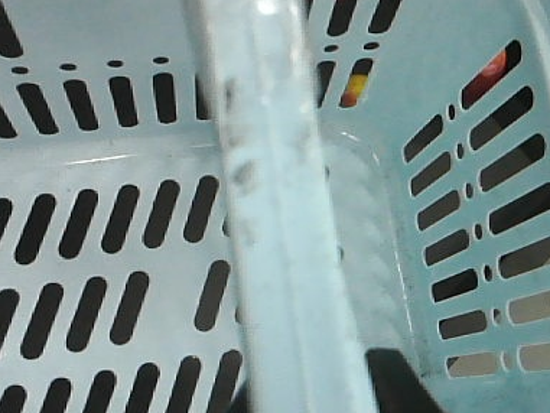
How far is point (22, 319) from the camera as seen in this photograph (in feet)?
1.007

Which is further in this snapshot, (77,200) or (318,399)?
(77,200)

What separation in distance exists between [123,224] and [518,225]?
16.8cm

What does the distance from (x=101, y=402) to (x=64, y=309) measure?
42 mm

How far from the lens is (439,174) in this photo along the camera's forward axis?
0.299 m

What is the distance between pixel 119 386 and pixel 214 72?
0.796 feet

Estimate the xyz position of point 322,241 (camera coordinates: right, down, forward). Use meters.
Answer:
(0.005, 0.004, 0.083)

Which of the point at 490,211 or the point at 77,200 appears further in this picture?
the point at 77,200

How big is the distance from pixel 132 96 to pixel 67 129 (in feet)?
0.114

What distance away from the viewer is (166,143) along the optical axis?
0.328m

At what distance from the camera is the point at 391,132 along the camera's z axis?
1.053 ft

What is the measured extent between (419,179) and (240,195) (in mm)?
241

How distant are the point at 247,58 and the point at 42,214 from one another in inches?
9.92

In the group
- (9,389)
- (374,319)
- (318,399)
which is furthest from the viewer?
(374,319)

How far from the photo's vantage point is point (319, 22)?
253 mm

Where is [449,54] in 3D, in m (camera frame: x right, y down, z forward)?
(0.064, -0.056, 0.259)

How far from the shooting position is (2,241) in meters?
0.313

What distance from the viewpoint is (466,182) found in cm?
27.2

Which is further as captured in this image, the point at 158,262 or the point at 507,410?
the point at 158,262

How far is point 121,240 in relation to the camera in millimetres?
318

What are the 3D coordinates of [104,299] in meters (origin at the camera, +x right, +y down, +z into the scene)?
(-0.073, 0.040, 0.311)

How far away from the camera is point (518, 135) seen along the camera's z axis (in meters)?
0.236

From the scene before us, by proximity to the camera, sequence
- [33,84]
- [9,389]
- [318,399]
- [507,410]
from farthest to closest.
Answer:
1. [9,389]
2. [33,84]
3. [507,410]
4. [318,399]
